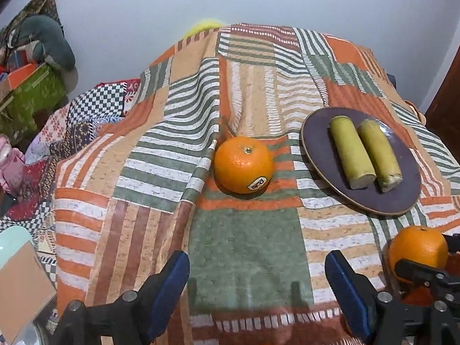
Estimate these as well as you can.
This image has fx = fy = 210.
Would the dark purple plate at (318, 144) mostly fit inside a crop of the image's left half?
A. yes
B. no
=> B. no
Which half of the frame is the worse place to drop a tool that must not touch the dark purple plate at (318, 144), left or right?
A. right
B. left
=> A. right
